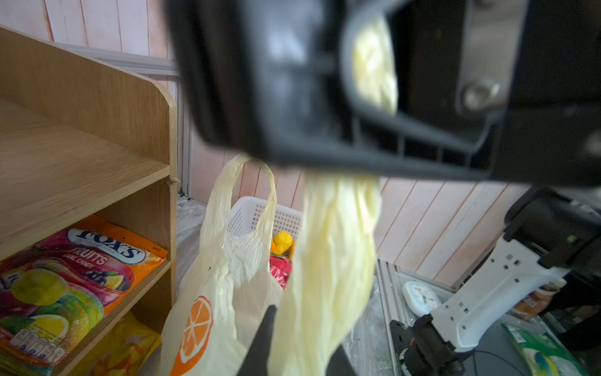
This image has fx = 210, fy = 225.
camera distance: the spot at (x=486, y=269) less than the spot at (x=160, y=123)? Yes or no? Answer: no
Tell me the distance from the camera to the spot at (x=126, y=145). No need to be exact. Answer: about 25 centimeters
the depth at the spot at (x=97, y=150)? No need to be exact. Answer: about 23 centimeters
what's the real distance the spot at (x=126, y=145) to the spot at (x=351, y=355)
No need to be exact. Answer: about 54 centimeters
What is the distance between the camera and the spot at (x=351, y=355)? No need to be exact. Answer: about 45 centimeters
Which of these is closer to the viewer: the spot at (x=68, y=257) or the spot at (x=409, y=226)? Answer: the spot at (x=68, y=257)
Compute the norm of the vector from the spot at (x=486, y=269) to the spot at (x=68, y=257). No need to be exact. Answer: about 57 centimeters
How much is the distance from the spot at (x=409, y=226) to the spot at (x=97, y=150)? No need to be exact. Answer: about 75 centimeters
